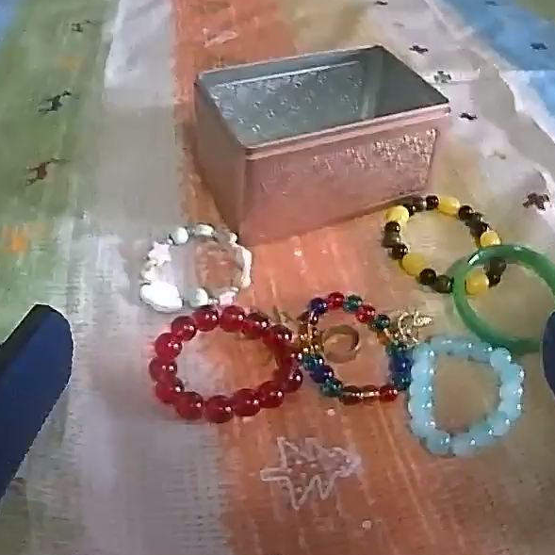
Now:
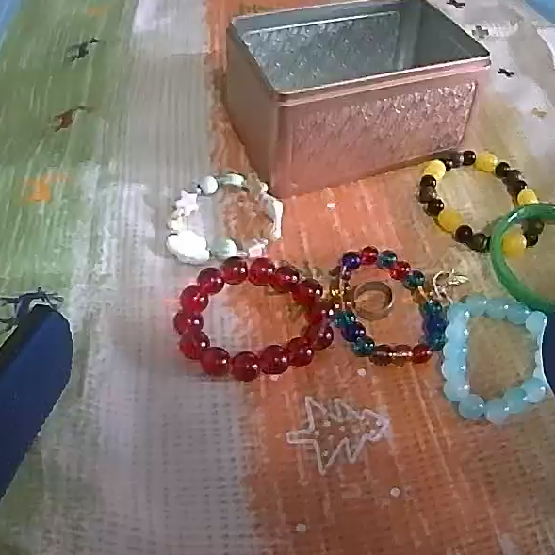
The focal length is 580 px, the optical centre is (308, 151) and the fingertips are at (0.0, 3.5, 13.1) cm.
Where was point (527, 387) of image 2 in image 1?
[492, 421]
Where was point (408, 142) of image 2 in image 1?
[371, 189]
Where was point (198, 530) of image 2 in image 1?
out of view
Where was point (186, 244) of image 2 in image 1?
[159, 294]
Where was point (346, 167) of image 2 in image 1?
[312, 215]
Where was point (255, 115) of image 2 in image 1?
[223, 167]
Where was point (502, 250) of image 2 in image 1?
[465, 290]
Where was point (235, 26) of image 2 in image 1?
[202, 80]
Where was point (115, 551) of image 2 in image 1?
out of view
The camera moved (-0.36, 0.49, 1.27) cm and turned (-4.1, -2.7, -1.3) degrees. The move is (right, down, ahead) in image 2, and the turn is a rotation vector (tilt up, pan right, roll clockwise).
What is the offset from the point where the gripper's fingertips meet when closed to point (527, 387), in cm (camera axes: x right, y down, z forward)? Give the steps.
Match in image 1: (492, 421)
Lens distortion: too large to triangulate
Estimated depth ≈ 23.5 cm
Right of the camera ≈ 10.0 cm
Down from the camera ≈ 10.7 cm
Offset = (right, down, depth) − fingertips = (10.0, 10.7, 23.5) − (0.0, 3.5, 13.1) = (10.0, 7.2, 10.4) cm
Between the fingers? no
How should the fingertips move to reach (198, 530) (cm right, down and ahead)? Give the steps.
Match in image 1: out of view, so can't triangulate
Estimated depth ≈ 18.3 cm
Right of the camera ≈ -4.2 cm
Down from the camera ≈ 14.4 cm
Offset = (right, down, depth) − fingertips = (-4.2, 14.4, 18.3) − (0.0, 3.5, 13.1) = (-4.2, 10.9, 5.2) cm
Between the fingers? no
